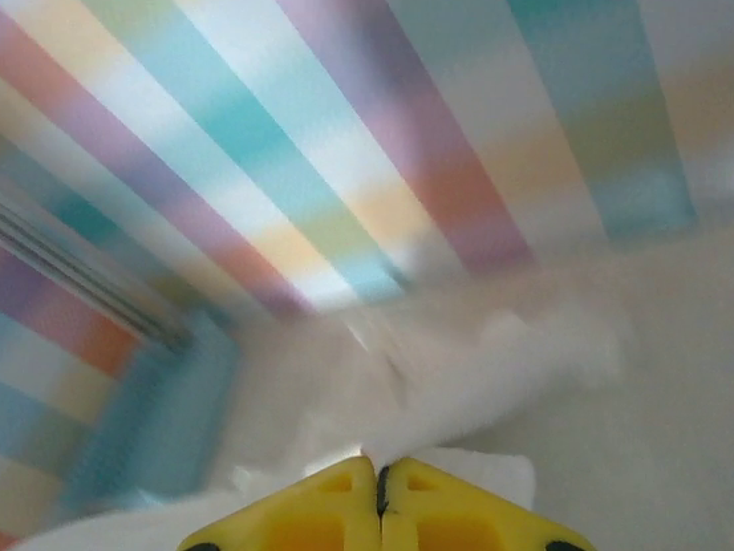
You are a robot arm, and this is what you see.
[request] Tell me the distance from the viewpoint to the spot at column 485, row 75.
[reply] The depth is 475 millimetres.
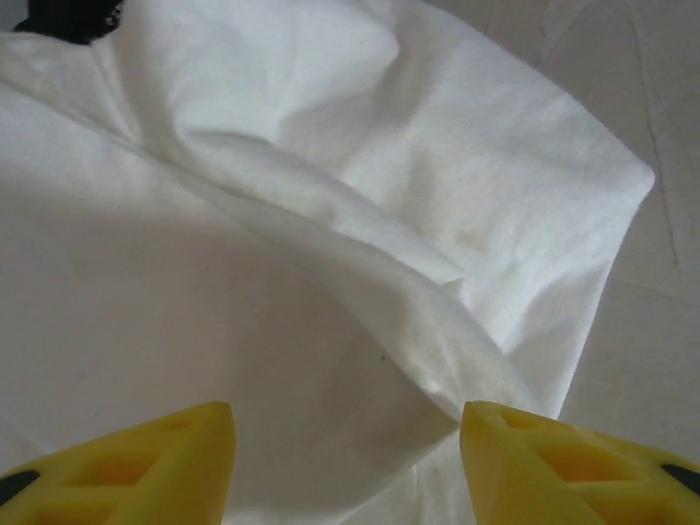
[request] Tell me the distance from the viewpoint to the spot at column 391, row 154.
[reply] The depth is 126 millimetres.
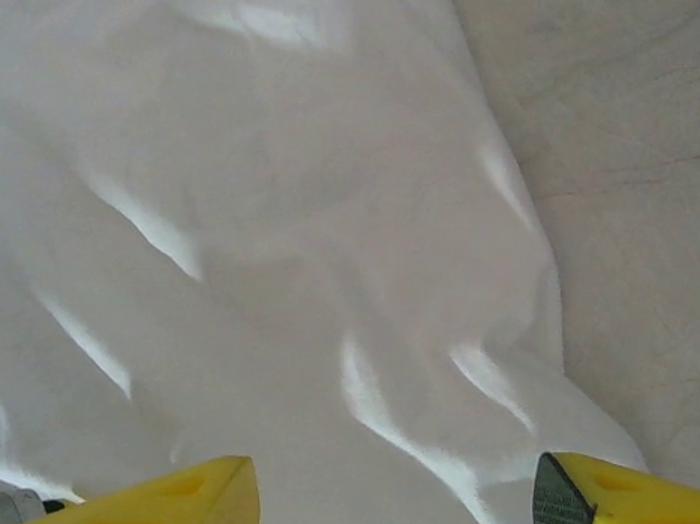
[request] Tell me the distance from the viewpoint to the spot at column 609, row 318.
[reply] The depth is 219 millimetres.
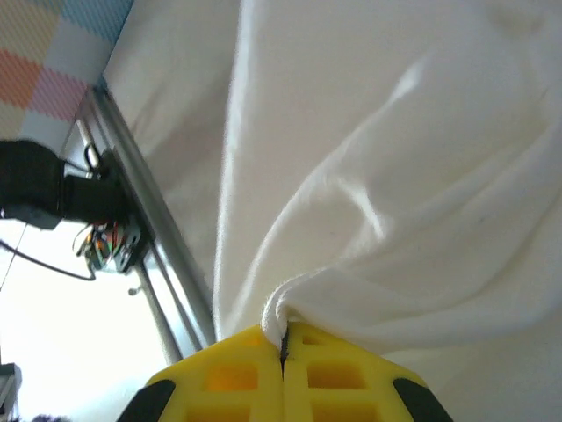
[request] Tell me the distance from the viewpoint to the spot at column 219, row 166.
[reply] The depth is 328 millimetres.
